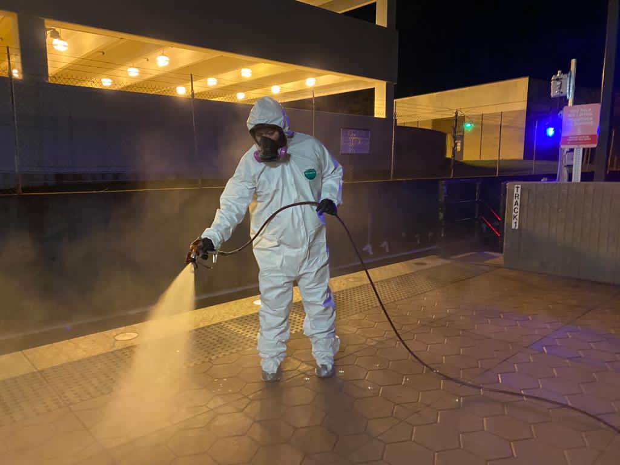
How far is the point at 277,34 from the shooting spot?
9.21 m

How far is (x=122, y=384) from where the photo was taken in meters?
3.45

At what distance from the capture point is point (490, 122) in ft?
73.8

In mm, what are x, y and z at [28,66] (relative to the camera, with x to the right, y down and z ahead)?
(-4213, -2484, 6672)

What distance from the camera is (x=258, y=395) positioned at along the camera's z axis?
325 cm

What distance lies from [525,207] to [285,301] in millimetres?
4958

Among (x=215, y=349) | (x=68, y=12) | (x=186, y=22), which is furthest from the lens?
(x=186, y=22)

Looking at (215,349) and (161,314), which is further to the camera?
(161,314)

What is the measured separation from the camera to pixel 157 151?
20.2 feet

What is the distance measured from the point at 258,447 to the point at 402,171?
30.4 ft

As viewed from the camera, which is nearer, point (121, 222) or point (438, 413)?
point (438, 413)

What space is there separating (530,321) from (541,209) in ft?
8.62

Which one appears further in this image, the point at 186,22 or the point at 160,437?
the point at 186,22

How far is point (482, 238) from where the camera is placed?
34.2ft

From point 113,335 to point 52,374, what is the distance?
94 cm

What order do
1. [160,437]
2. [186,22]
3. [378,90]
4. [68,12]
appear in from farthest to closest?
[378,90]
[186,22]
[68,12]
[160,437]

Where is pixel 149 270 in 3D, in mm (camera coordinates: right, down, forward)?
(-1815, 436, 5059)

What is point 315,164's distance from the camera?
3.46m

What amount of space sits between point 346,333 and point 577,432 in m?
2.13

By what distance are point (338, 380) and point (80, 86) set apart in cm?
502

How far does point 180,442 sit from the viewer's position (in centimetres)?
270

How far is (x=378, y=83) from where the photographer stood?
39.2 ft

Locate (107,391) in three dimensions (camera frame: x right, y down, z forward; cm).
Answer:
(-151, 119, 333)
